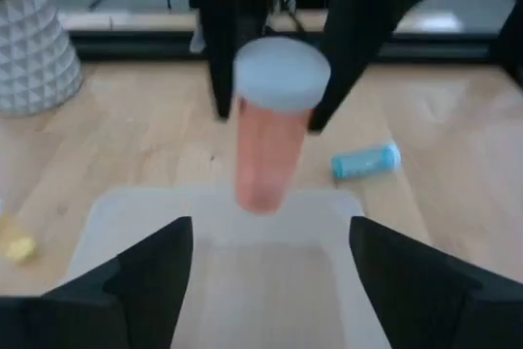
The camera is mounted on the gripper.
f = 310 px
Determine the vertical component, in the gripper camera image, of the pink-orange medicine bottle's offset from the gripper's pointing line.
Up: 0.055 meters
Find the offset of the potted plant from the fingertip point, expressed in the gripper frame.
Left: 0.267 meters, then up: 0.077 meters, then forward: 0.259 meters
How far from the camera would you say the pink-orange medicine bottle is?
0.083 meters
